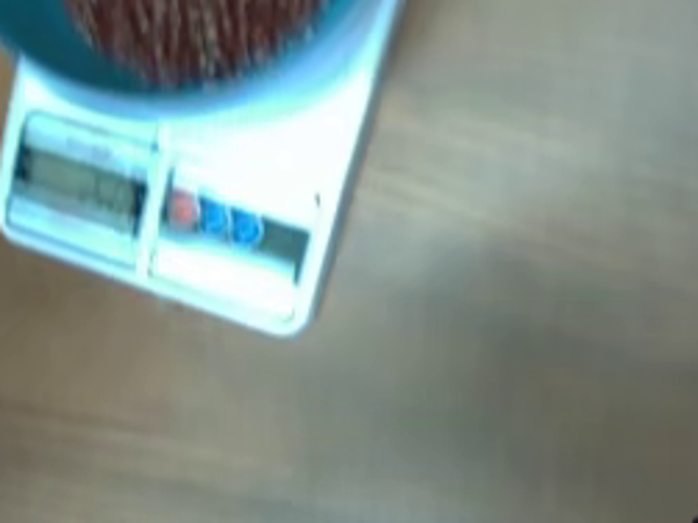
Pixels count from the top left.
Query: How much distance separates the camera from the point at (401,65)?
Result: ~0.381 meters
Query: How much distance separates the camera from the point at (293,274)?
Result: ~0.376 meters
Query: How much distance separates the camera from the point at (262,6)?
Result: ~0.338 meters
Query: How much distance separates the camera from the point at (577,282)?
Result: ~0.374 meters
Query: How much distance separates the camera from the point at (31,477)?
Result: ~0.422 meters
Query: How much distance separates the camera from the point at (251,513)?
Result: ~0.404 meters
